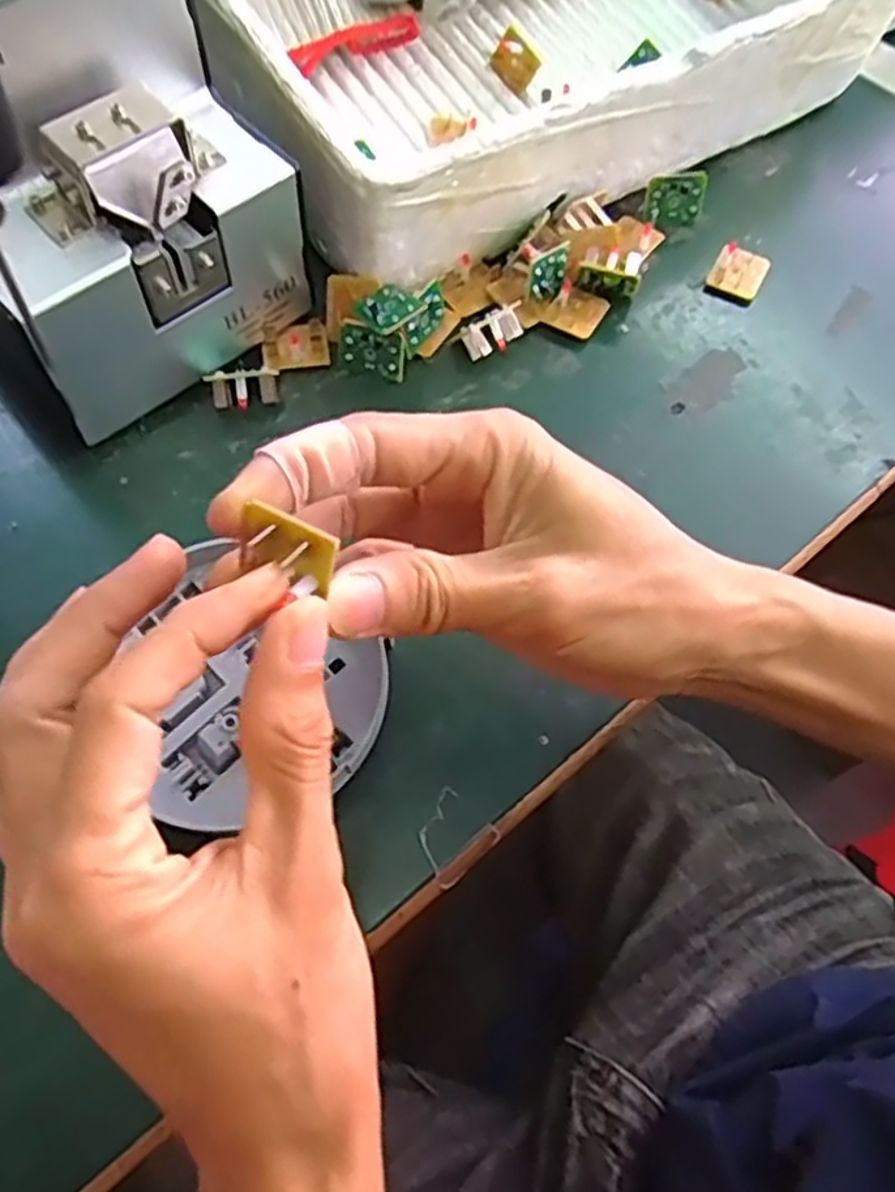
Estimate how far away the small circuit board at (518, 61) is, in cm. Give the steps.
Opposite edges: (498, 41), (533, 79)
Physical size: about 2.7 cm
Size in the image = sqrt((533 - 498)^2 + (79 - 41)^2) = 52 px
Focal length: about 840 px
Depth = focal length * physical size / size in the image = 840 * 2.7 / 52 = 43.6 cm
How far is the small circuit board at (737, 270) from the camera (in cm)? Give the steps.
Opposite edges: (750, 251), (725, 298)
Physical size: about 2.7 cm
Size in the image = sqrt((750 - 725)^2 + (298 - 251)^2) = 53 px
Depth = focal length * physical size / size in the image = 840 * 2.7 / 53 = 42.8 cm
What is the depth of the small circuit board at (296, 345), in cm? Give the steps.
Opposite edges: (261, 347), (330, 347)
Physical size: about 3.1 cm
Size in the image = 330 - 261 = 69 px
Depth = focal length * physical size / size in the image = 840 * 3.1 / 69 = 37.7 cm
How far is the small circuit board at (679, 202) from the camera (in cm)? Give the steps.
Opposite edges: (643, 202), (703, 202)
Physical size: about 3.1 cm
Size in the image = 703 - 643 = 60 px
Depth = focal length * physical size / size in the image = 840 * 3.1 / 60 = 43.4 cm
